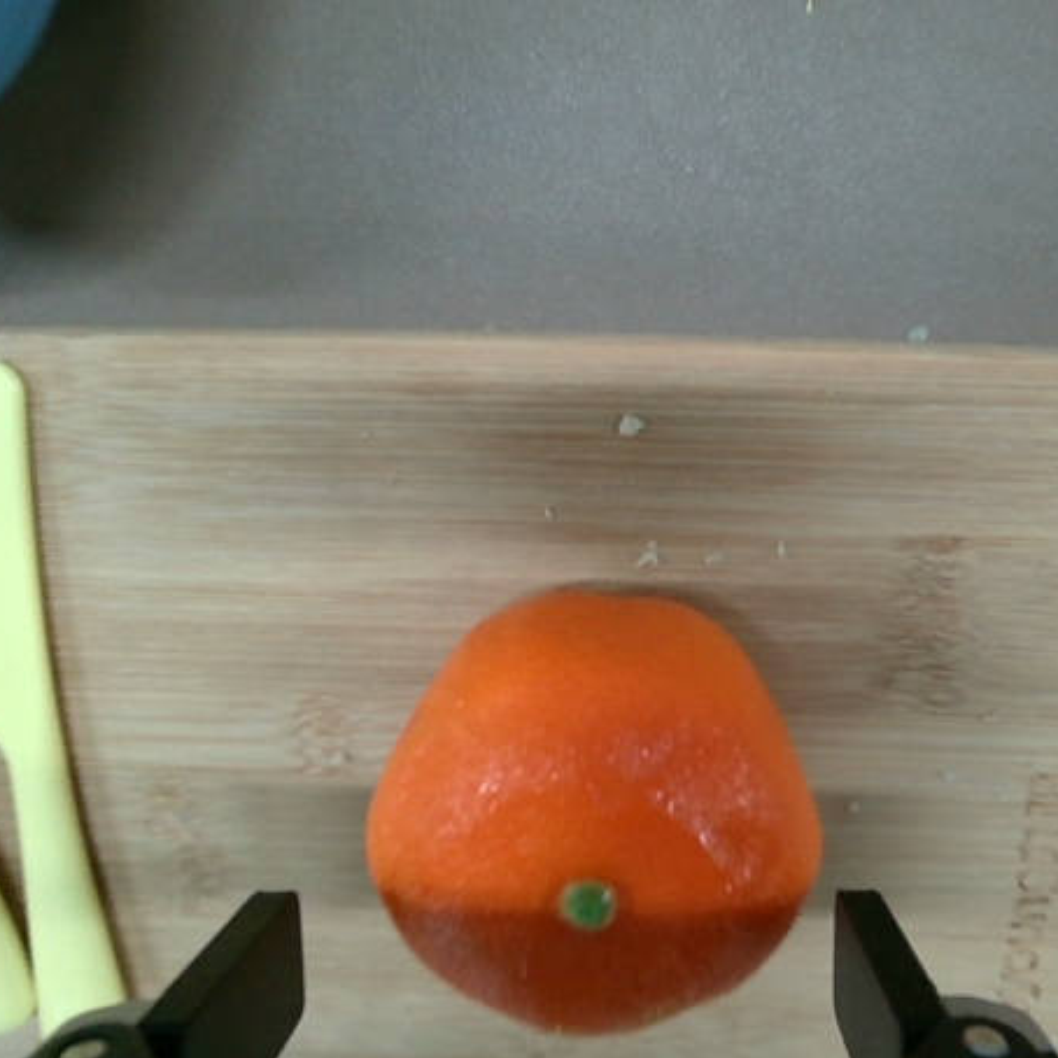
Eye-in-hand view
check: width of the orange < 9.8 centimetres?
Yes

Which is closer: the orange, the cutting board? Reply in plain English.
Between the orange and the cutting board, the one closer to the camera is the orange.

